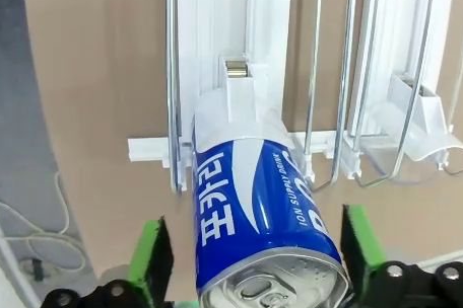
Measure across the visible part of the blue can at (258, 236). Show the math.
Actual size: about 4.4 cm
Endpoints: (196, 256), (320, 217)
Size in pixels = sqrt((320 - 196)^2 + (256 - 217)^2) = 130 px
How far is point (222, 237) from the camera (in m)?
0.11
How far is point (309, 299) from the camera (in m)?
0.12
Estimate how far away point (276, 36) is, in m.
0.21
